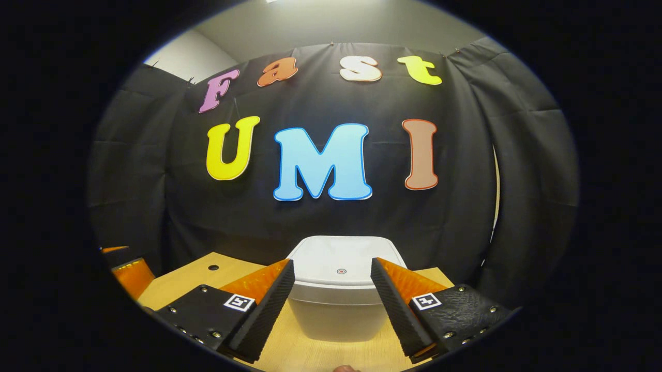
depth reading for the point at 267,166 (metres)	0.583
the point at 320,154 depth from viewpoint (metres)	0.548
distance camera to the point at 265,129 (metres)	0.575
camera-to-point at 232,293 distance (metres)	0.072
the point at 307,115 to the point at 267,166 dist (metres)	0.265
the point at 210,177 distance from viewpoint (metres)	0.597
